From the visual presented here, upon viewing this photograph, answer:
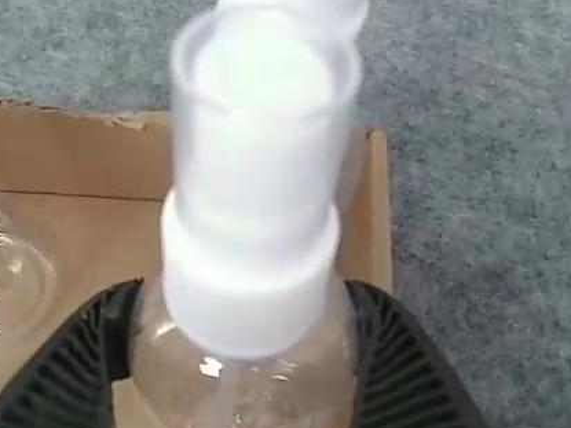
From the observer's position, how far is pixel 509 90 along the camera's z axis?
27.6 centimetres

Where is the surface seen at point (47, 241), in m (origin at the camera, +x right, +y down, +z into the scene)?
(-0.092, 0.011, 0.238)

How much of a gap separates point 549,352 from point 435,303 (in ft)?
0.136

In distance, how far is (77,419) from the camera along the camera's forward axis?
93mm

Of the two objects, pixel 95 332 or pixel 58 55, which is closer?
pixel 95 332

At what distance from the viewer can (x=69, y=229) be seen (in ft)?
0.792

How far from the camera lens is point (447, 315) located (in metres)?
0.226

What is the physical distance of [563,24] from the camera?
0.295 meters

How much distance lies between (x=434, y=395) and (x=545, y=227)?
163mm

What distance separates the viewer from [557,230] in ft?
0.783

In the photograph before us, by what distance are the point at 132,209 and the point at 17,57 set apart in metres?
0.098

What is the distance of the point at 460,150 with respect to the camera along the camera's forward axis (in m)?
0.261

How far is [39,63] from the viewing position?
0.277 m

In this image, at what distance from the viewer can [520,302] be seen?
22.8 cm

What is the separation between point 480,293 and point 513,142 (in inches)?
2.80

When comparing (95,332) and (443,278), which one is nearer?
(95,332)

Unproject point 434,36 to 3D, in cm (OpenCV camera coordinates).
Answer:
(7.0, -8.3, 29.1)

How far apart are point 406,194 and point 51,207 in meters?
0.142

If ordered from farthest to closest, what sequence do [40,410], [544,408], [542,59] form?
[542,59], [544,408], [40,410]

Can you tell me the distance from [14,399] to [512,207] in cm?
20.1

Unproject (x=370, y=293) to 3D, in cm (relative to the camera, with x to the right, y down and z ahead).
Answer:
(1.7, 1.6, 12.6)

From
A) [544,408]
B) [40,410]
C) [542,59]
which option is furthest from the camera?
[542,59]

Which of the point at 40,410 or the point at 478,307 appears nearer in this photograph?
the point at 40,410
